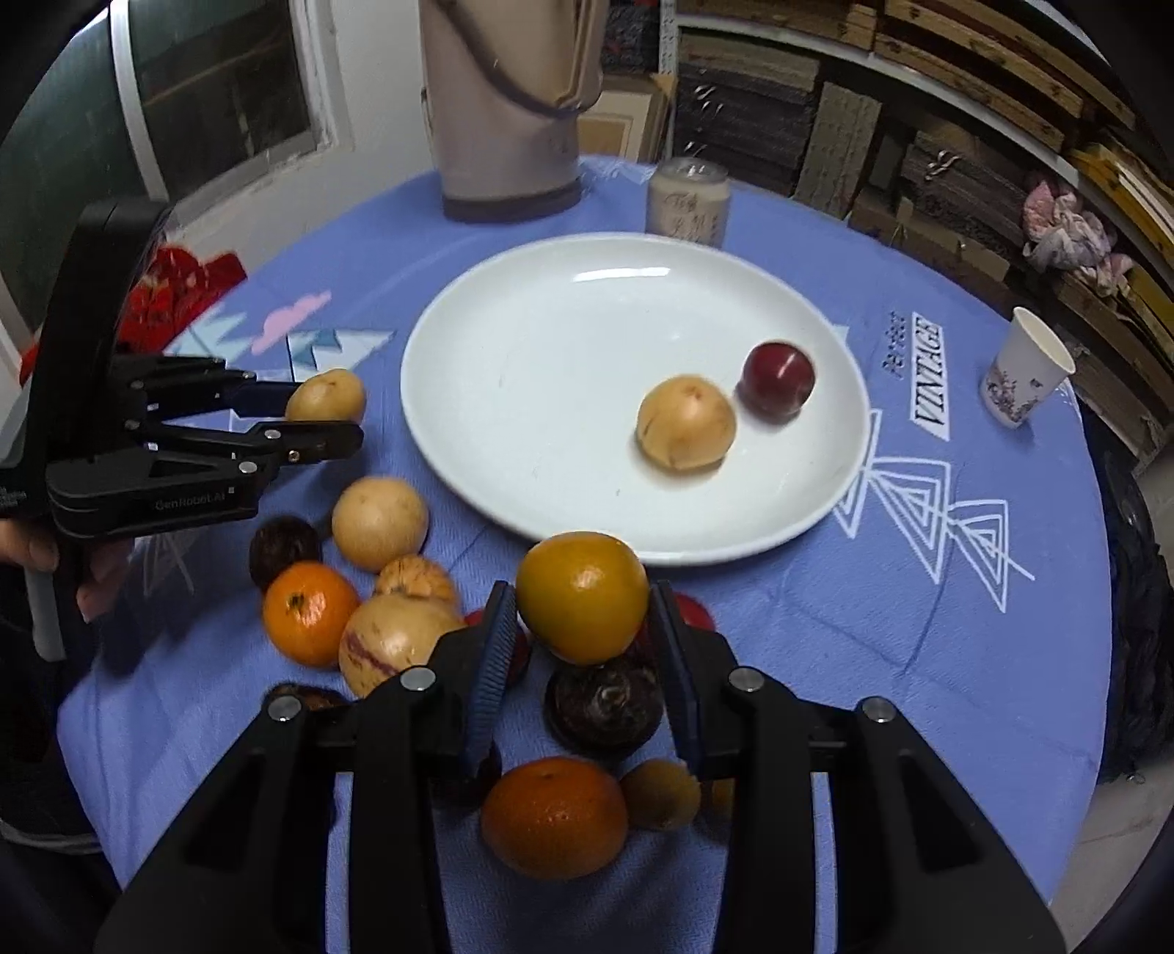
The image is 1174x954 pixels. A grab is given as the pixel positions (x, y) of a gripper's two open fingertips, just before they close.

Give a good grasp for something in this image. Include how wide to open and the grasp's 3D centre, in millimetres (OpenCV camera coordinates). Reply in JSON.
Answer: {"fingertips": [[718, 367], [823, 420]], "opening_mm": 67, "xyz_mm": [106, -50, 232]}

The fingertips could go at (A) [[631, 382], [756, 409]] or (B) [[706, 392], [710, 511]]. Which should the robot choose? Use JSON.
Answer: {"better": "B", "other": "slips"}

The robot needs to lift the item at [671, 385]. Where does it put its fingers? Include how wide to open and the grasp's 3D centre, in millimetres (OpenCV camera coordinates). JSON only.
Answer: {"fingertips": [[614, 422], [750, 460]], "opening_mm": 69, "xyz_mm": [49, -20, 213]}

